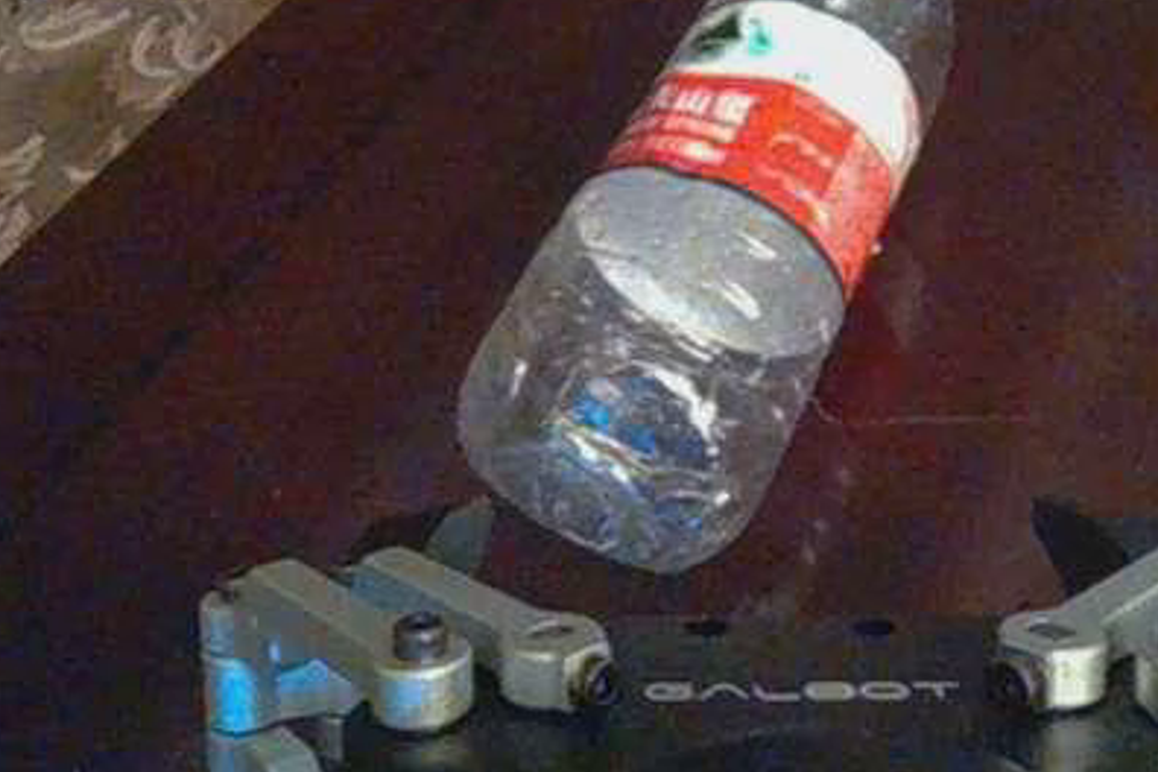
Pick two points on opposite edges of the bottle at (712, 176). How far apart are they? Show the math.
Actual span ≈ 5.8 cm
Endpoints: (623, 132), (867, 254)
Apparent span = √((867 - 623)² + (254 - 132)²) = 273 px
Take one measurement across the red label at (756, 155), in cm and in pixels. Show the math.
Actual span ≈ 5.7 cm
Endpoints: (650, 100), (881, 221)
Apparent span = √((881 - 650)² + (221 - 100)²) = 261 px
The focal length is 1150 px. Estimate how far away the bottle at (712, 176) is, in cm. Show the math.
Distance = focal length · actual span / apparent span = 1150 · 5.8 / 273 = 24.4 cm
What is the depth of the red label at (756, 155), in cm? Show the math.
Distance = focal length · actual span / apparent span = 1150 · 5.7 / 261 = 25.1 cm
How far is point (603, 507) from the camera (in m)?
0.230
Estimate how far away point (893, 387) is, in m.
0.273
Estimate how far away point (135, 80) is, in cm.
102.0
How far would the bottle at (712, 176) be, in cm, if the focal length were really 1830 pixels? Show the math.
Distance = focal length · actual span / apparent span = 1830 · 5.8 / 273 = 38.9 cm
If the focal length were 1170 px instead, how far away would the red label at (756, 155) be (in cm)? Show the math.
Distance = focal length · actual span / apparent span = 1170 · 5.7 / 261 = 25.6 cm
